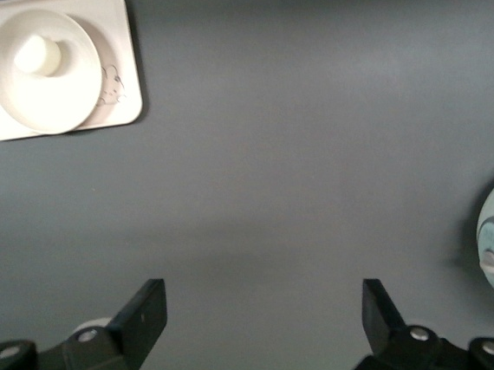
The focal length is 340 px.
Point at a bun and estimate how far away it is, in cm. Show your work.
Position in the image: (36, 54)
Edges: (32, 75), (45, 38)
Size in pixels = √((45 - 32)² + (75 - 38)²) = 39 px
Physical size ≈ 6.1 cm
Distance = focal length · physical size / size in pixels = 340 · 6.1 / 39 = 53.2 cm
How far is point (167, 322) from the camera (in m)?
0.62
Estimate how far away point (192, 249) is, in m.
0.59
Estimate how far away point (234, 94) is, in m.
0.54
